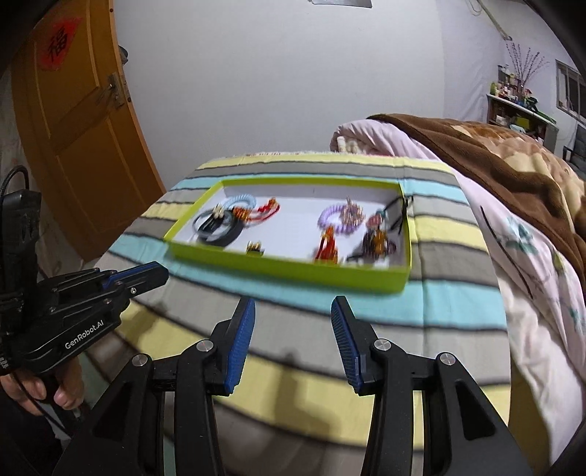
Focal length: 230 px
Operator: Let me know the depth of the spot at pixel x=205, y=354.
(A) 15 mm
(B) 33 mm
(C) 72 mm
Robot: C
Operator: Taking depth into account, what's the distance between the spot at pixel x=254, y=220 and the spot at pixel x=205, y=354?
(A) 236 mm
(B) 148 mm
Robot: A
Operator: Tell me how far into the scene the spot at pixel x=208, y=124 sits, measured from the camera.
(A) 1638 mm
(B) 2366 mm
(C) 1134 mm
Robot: C
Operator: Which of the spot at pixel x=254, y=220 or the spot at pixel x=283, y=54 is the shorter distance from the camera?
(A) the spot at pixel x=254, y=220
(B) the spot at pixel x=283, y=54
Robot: A
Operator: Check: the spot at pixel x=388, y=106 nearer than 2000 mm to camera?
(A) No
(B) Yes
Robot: B
